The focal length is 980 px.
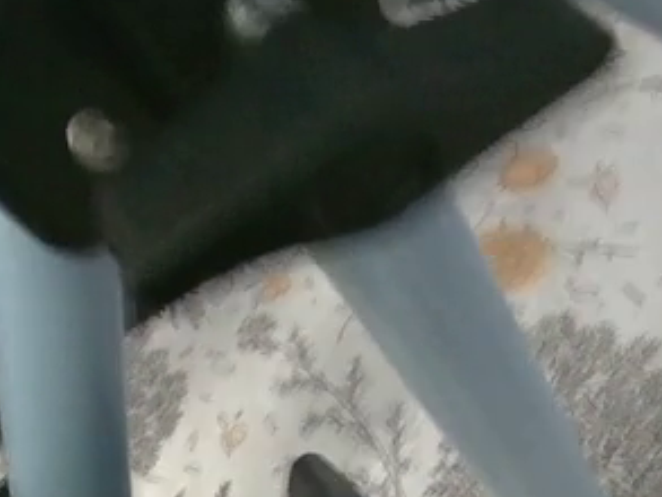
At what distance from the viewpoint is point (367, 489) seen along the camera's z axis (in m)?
0.33

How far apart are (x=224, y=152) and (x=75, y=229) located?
0.60 inches

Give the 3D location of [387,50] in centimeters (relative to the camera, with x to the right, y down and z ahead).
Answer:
(0.5, -1.8, 9.5)

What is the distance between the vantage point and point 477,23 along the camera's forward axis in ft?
0.33

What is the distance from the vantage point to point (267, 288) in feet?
1.31

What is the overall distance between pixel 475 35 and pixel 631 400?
24.0 centimetres

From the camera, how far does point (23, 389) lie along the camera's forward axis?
92 millimetres

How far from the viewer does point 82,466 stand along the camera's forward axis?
0.10 m

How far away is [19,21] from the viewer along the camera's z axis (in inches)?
3.30

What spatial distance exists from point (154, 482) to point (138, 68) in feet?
0.99

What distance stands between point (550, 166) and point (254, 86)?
298 millimetres

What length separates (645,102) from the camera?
0.38m

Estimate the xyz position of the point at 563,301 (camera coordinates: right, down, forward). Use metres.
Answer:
(0.076, 0.019, 0.344)

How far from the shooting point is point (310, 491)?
12.2 centimetres

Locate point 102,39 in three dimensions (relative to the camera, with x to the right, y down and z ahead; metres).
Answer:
(-0.021, -0.019, 0.088)

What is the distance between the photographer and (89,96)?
0.289 feet

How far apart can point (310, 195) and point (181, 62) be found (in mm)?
17
